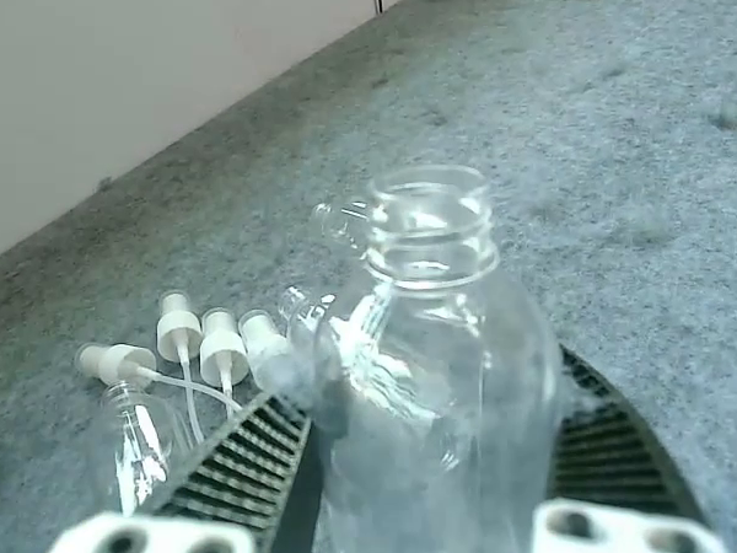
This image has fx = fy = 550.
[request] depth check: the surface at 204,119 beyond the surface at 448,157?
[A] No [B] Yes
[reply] [B]
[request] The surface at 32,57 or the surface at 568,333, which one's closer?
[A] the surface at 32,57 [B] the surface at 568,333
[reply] [B]
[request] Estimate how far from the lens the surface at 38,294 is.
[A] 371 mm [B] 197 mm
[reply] [A]
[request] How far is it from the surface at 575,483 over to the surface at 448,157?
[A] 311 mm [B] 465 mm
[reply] [A]
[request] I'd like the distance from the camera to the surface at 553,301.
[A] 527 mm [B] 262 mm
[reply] [B]
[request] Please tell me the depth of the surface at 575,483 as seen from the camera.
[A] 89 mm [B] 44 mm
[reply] [A]
